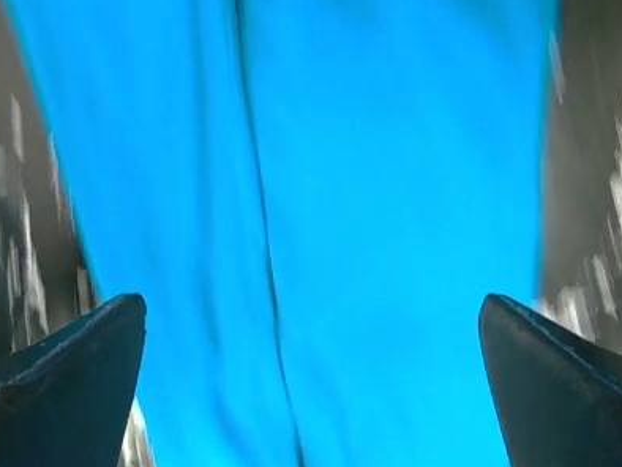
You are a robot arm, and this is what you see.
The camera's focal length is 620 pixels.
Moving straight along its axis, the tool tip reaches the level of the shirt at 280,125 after 10.9 cm.
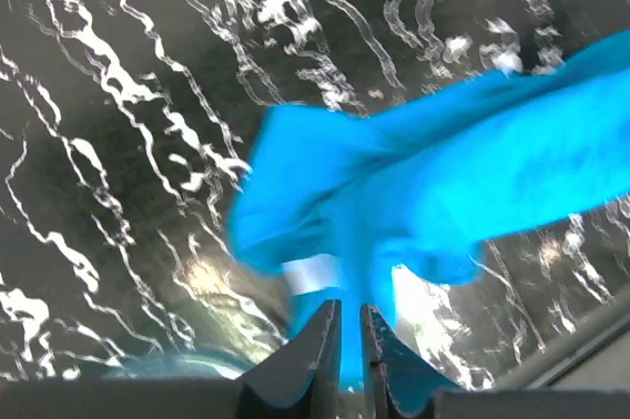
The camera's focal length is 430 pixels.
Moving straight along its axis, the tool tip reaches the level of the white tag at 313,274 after 13.2 cm.
